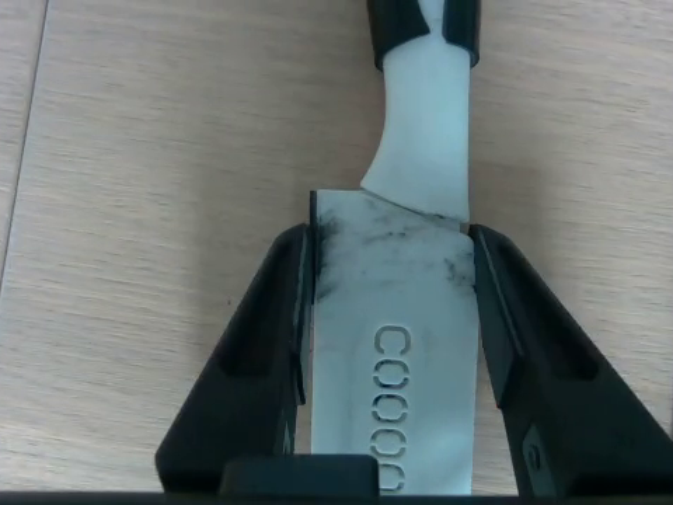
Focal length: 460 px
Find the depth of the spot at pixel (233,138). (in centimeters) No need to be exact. It's about 15 centimeters away.
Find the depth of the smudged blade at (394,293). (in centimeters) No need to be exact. It's about 12 centimeters away.
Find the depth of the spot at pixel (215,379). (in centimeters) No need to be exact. It's about 8 centimeters away.
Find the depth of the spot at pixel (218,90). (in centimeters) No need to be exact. It's about 16 centimeters away.
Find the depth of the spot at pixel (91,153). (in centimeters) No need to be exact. It's about 15 centimeters away.
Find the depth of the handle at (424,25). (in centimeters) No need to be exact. It's about 13 centimeters away.
